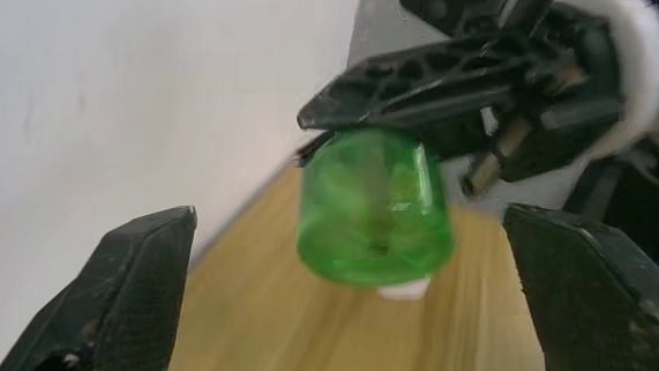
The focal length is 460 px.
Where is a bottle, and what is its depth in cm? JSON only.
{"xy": [375, 212], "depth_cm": 11.6}
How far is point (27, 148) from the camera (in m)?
0.220
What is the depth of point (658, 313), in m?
0.060
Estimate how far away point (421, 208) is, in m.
0.116
